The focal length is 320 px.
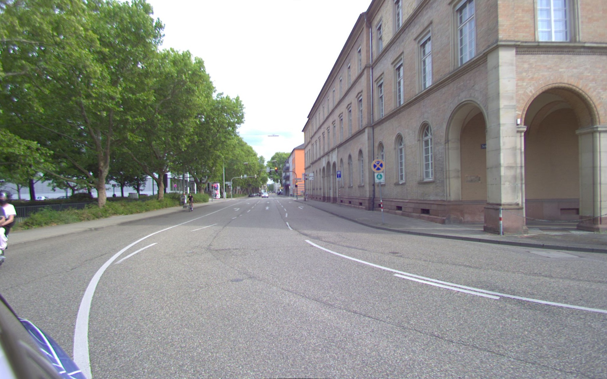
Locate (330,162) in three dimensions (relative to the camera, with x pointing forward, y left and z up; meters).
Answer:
(36.31, -3.61, 2.95)

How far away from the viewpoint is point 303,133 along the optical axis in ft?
211

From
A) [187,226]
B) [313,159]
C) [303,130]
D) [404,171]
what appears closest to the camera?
[187,226]

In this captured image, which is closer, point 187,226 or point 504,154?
point 504,154

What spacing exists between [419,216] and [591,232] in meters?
6.37

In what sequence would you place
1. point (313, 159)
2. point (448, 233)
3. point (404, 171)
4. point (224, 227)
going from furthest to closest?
1. point (313, 159)
2. point (404, 171)
3. point (224, 227)
4. point (448, 233)

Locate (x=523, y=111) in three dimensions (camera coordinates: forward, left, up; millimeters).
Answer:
(10080, -7179, 2408)

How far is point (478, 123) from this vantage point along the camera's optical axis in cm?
1328

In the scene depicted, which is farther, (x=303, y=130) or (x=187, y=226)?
(x=303, y=130)

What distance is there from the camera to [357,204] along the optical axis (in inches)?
993

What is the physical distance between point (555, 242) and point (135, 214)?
2642 cm

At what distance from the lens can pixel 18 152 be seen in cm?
1363

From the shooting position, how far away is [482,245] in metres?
8.94

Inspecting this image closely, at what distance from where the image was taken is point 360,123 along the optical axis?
82.4 ft

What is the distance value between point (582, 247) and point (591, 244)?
437mm

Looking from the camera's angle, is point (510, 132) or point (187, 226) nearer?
point (510, 132)

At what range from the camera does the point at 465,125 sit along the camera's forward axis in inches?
522

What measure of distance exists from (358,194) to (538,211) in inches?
510

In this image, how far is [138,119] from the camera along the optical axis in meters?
20.8

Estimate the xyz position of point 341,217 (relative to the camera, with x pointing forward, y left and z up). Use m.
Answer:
(19.48, -2.63, -1.75)

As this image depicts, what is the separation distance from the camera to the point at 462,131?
1325 centimetres

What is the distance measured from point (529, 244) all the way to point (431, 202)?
19.0 feet

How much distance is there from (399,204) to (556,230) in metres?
7.95
